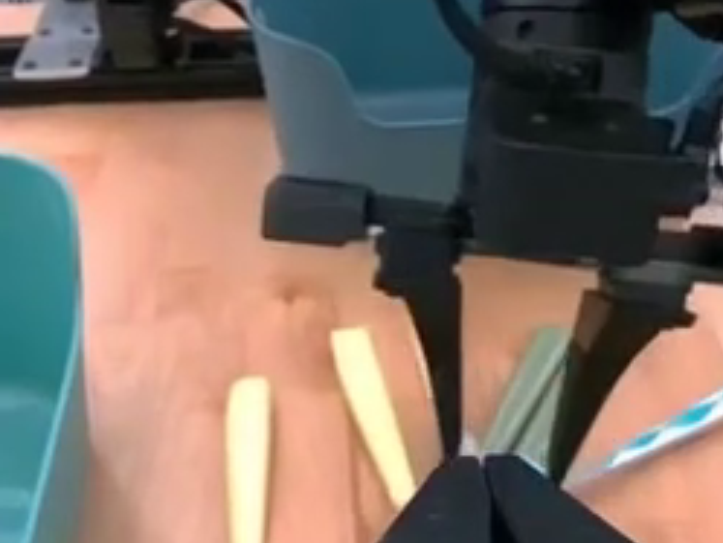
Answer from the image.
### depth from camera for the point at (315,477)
40 cm

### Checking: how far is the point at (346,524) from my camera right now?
38 cm

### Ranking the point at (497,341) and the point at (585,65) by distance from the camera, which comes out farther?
the point at (497,341)

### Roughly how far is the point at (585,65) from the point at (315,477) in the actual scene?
21 cm

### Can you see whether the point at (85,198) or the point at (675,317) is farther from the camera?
the point at (85,198)

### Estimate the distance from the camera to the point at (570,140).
26 cm

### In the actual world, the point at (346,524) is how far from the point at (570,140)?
19 cm

